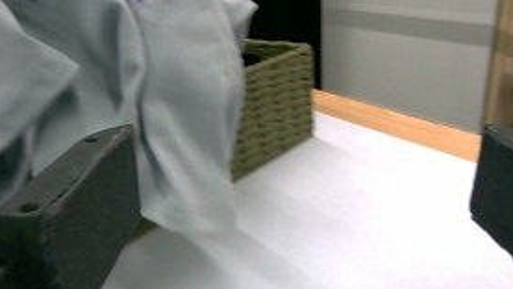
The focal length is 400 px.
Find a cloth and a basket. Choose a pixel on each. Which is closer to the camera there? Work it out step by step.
Cloth: at (58, 60), depth: about 22.7 cm
Basket: at (276, 125), depth: about 45.8 cm
Comparison: 22.7 < 45.8
Closer to the camera: cloth
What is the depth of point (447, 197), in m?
0.377
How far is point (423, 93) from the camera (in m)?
1.602
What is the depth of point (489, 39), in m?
1.361
